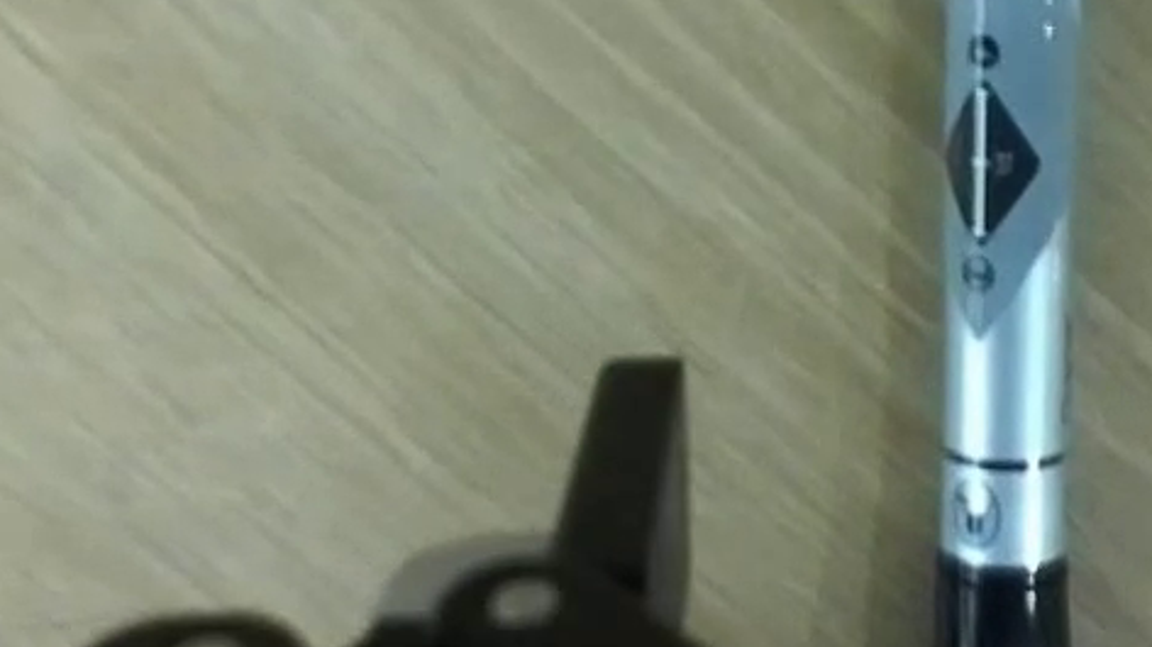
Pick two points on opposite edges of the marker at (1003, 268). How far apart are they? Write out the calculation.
True size ≈ 1.5 cm
Edges: (943, 268), (1067, 268)
Size in pixels = 1067 − 943 = 124 px
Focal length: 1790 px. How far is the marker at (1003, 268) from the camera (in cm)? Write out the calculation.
Depth = focal length × true size / size in pixels = 1790 × 1.5 / 124 = 21.7 cm
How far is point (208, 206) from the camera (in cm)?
22.1
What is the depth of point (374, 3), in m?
0.216
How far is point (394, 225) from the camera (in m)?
0.222
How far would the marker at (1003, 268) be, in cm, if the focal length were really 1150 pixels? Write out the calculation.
Depth = focal length × true size / size in pixels = 1150 × 1.5 / 124 = 13.9 cm
